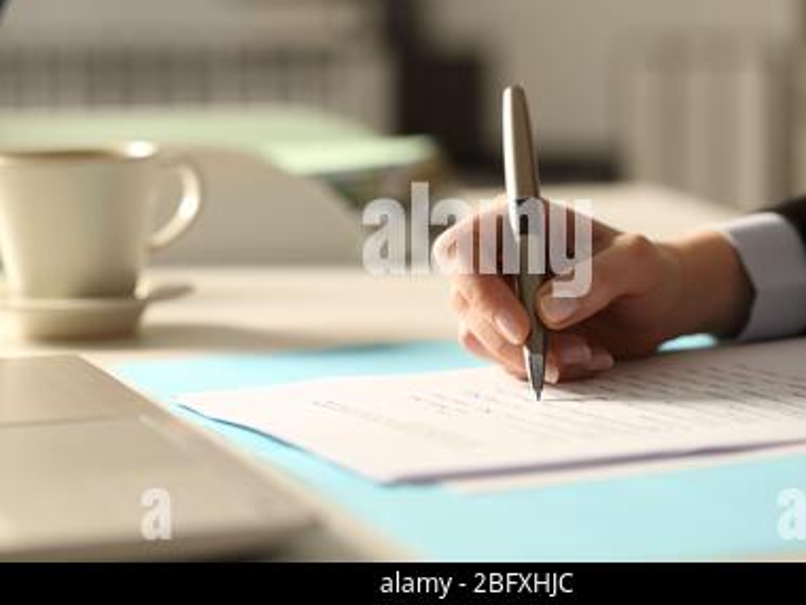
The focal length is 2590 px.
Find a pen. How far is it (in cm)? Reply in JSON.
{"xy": [524, 226], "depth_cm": 112.2}
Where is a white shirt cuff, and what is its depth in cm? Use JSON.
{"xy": [775, 274], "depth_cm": 125.5}
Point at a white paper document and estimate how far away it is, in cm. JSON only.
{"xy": [588, 406], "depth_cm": 106.4}
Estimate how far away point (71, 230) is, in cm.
126.9
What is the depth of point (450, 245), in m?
1.15
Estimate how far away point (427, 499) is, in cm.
92.8
